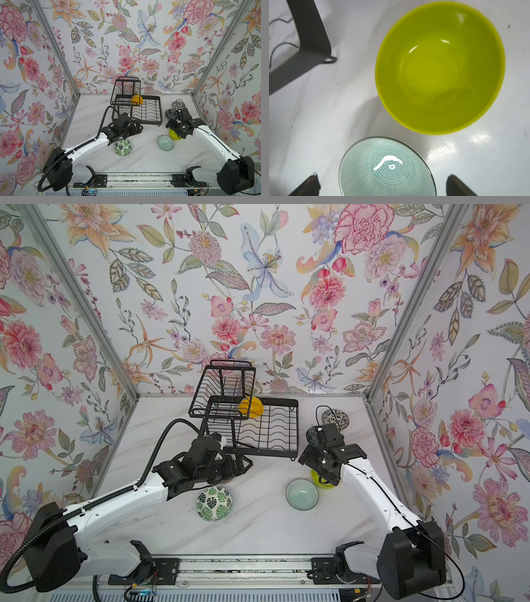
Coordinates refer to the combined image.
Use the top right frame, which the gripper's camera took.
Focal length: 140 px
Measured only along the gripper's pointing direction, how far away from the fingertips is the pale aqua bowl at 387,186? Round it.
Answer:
7 centimetres
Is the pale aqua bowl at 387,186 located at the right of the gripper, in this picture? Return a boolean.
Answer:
true
